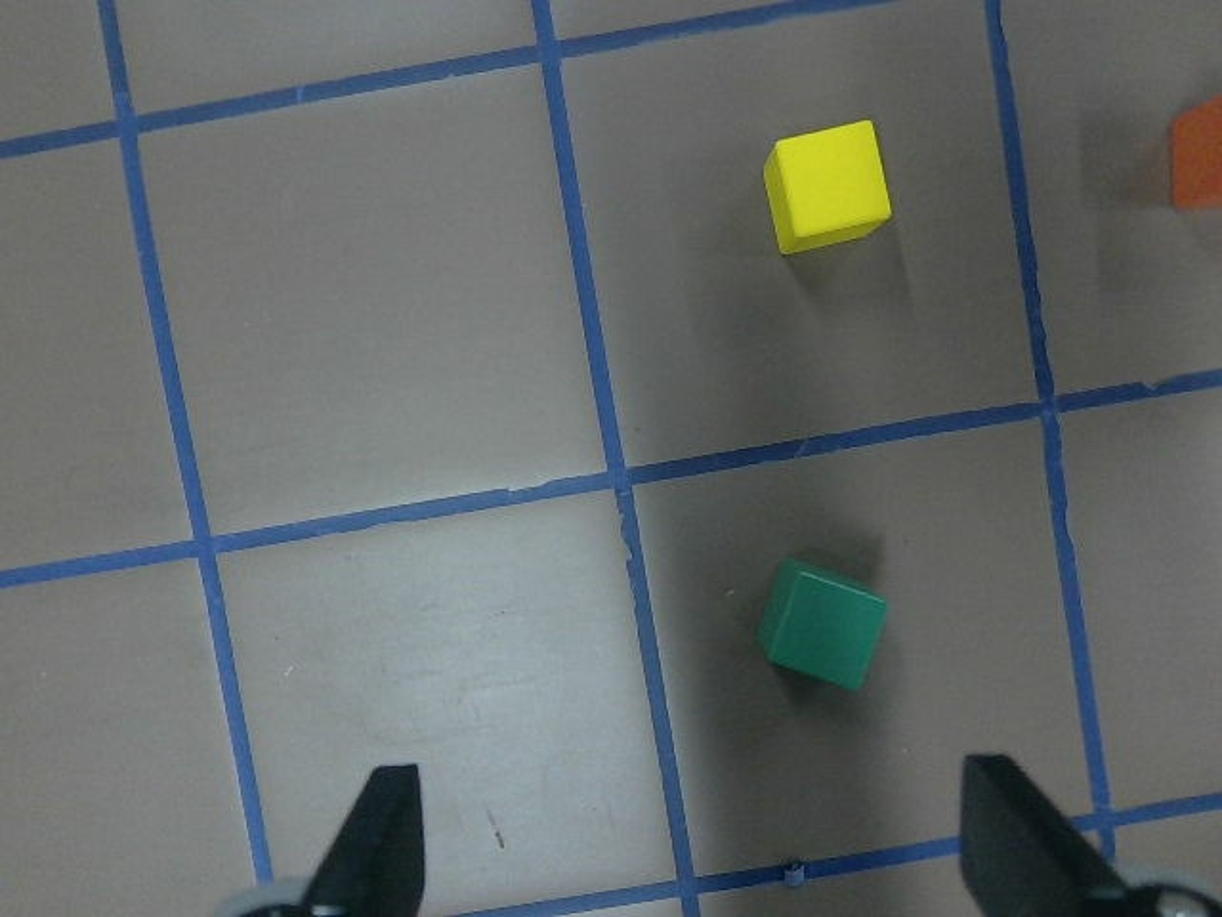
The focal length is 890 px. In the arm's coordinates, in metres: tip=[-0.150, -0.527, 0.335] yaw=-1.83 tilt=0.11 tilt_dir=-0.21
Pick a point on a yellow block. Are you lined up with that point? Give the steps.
Yellow block: pixel (825, 180)
Spot straight below the gripper: (647, 563)
Error right in the image ~ 0.090 m
Error up in the image ~ 0.195 m
Image right, in the arm's axes = (cos(yaw), sin(yaw)) = (cos(-1.83), sin(-1.83)) = (-0.256, -0.967)
Image up, in the arm's axes = (-sin(yaw), cos(yaw)) = (0.967, -0.256)
Move = error right * image right + error up * image up = 0.090 * (-0.256, -0.967) + 0.195 * (0.967, -0.256) = (0.166, -0.137) m
Target = tip + move = (-0.150, -0.527) + (0.166, -0.137) = (0.016, -0.664) m
Length of the move = sqrt(0.166**2 + (-0.137)**2) = 0.215 m
Lined up (within 0.02 m)? 0.215 >= 0.02, so no
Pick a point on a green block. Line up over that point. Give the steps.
Green block: pixel (821, 629)
Spot straight below the gripper: (647, 563)
Error right in the image ~ 0.086 m
Error up in the image ~ -0.029 m
Image right, in the arm's axes = (cos(yaw), sin(yaw)) = (cos(-1.83), sin(-1.83)) = (-0.256, -0.967)
Image up, in the arm's axes = (-sin(yaw), cos(yaw)) = (0.967, -0.256)
Move = error right * image right + error up * image up = 0.086 * (-0.256, -0.967) + (-0.029) * (0.967, -0.256) = (-0.050, -0.076) m
Target = tip + move = (-0.150, -0.527) + (-0.050, -0.076) = (-0.200, -0.603) m
Length of the move = sqrt((-0.050)**2 + (-0.076)**2) = 0.091 m
Lined up already (within 0.02 m)? 0.091 >= 0.02, so no
